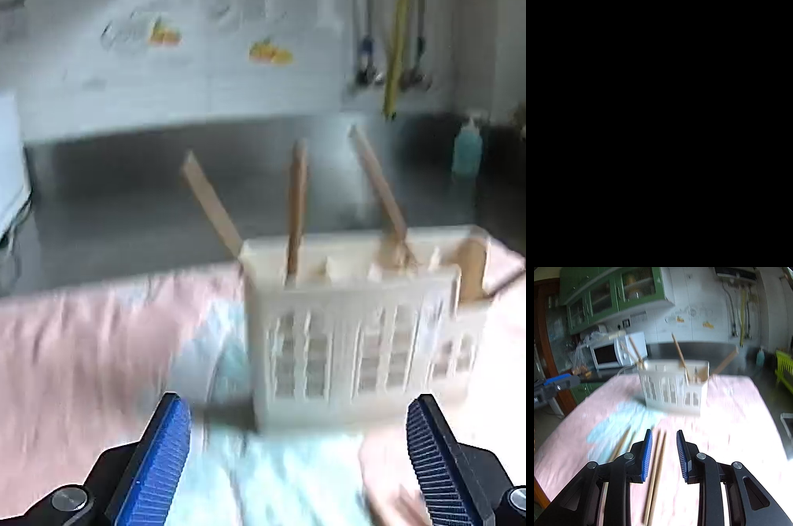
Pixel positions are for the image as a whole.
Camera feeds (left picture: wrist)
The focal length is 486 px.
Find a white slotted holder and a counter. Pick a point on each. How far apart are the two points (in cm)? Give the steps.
White slotted holder: at (358, 339), depth: about 33.3 cm
Counter: at (137, 198), depth: about 94.3 cm
Offset in the image plane: about 42.4 cm
Depth offset = 94.3 - 33.3 = 61.0 cm
Straight-line distance = sqrt(offset in the image plane^2 + depth offset^2) = sqrt(42.4^2 + 61.0^2) = 74.3 cm
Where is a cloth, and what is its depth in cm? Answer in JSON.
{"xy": [44, 403], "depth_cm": 39.6}
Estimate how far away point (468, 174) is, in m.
1.11
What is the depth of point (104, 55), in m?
0.92
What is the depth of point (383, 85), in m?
1.14
